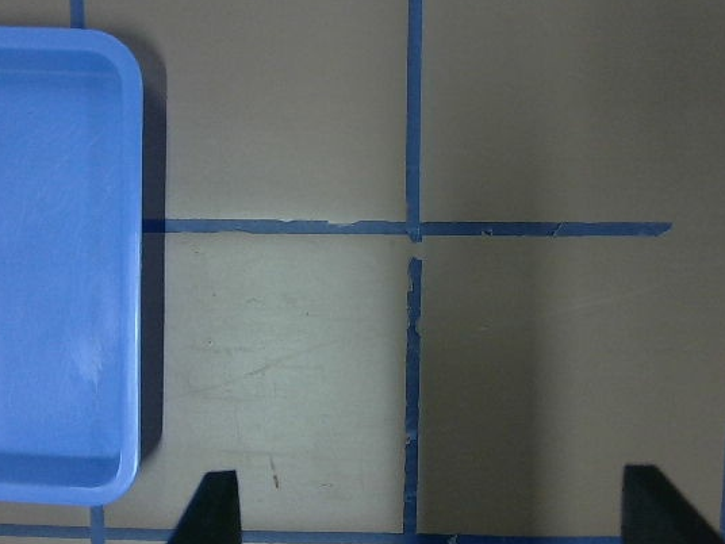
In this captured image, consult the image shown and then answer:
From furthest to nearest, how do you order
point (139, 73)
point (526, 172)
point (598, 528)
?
1. point (598, 528)
2. point (526, 172)
3. point (139, 73)

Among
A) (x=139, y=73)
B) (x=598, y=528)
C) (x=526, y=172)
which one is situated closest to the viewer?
(x=139, y=73)

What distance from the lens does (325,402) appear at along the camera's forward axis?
1.551 feet

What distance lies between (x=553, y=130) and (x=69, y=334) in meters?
0.38

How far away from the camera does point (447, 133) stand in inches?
17.44

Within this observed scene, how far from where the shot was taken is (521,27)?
0.43m

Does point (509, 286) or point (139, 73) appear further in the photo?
point (509, 286)

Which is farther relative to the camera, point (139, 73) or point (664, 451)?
point (664, 451)

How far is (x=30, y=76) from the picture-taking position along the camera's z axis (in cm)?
44.6

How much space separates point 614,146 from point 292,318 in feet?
0.86

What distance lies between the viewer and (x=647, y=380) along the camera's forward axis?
1.514ft

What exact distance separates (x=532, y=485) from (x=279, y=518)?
19.4 cm

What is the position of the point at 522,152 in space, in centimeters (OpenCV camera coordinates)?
(11.4, -8.5, 44.3)

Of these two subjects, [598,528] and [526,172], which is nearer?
[526,172]

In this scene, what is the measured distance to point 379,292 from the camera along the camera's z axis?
18.11 inches

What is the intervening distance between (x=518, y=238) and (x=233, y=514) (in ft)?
1.15

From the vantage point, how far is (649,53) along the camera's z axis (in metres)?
0.43

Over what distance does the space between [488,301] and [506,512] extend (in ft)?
0.54

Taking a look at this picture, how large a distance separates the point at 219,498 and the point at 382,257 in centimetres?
33.1

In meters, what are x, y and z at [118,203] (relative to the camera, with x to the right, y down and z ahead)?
(-0.176, -0.049, 0.456)

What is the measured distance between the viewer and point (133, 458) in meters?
0.45

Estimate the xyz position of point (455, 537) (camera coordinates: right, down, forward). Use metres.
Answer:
(0.071, 0.203, 0.483)

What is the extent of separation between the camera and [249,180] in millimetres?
453
